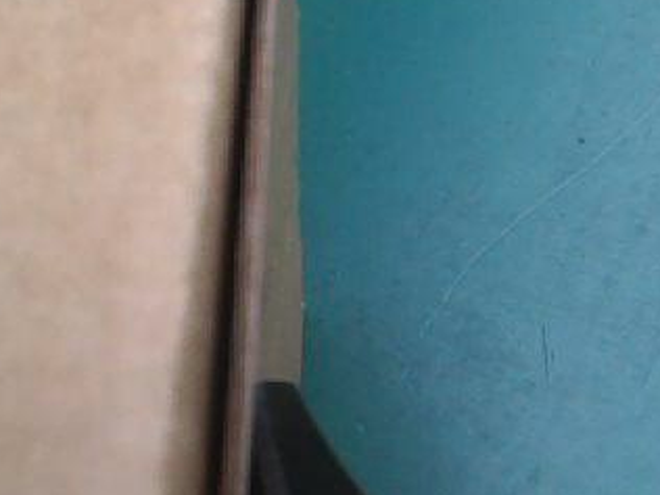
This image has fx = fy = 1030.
Question: how far away is the surface at (477, 40) from the camera in this shot
Answer: About 28.8 cm.

Question: What's the z-distance of the surface at (260, 466) from the camera?
Answer: About 9.9 cm.

Question: Give the depth of the surface at (320, 26) relative to the camera.
Answer: About 29.8 cm.

Question: Estimate how far from the lens the surface at (496, 174) is.
Answer: About 27.3 cm.

Question: I'd like the distance from the camera to the surface at (512, 76).
Answer: About 28.2 cm.

Question: Find the real distance, not the image one, between the surface at (512, 76) and the surface at (406, 343).
Answer: About 7.9 cm.

Question: please estimate depth for the surface at (420, 107)
Answer: About 28.3 cm.

Question: How far away does the surface at (406, 343) sit from the point where this was shot?
Answer: About 25.9 cm.

